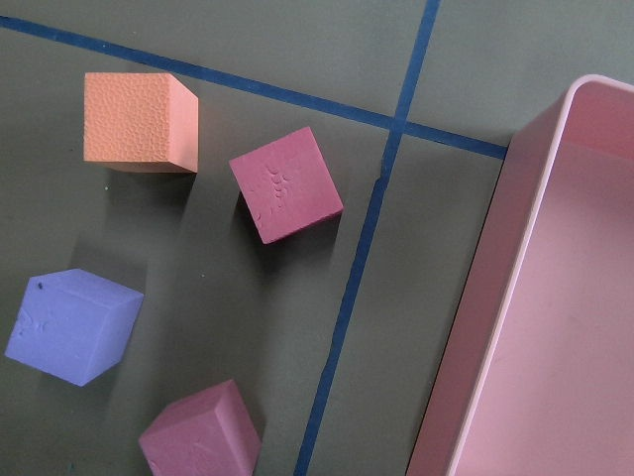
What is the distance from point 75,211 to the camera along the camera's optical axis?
376mm

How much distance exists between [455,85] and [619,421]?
29.8 centimetres

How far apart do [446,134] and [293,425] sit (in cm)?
26.5

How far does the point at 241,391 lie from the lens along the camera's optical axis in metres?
0.375

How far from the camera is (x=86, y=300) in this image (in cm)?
31.8

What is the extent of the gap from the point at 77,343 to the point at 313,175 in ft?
0.659

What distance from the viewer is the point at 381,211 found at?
0.367 metres

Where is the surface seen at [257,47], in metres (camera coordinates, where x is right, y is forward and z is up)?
(-0.049, 0.367, 0.152)

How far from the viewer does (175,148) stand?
0.322 metres

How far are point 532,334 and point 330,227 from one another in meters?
0.182

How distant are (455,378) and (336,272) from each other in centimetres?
11.8

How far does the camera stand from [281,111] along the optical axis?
36.7 centimetres

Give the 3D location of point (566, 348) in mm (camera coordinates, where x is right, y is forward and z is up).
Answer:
(197, 363, -89)

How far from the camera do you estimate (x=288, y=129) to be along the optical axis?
368 mm

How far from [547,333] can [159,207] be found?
12.85 inches

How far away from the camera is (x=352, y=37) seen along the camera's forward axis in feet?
1.194

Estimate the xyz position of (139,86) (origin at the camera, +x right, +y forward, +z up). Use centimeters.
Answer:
(-12.1, 31.0, 10.1)

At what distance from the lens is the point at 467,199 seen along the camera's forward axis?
364 millimetres
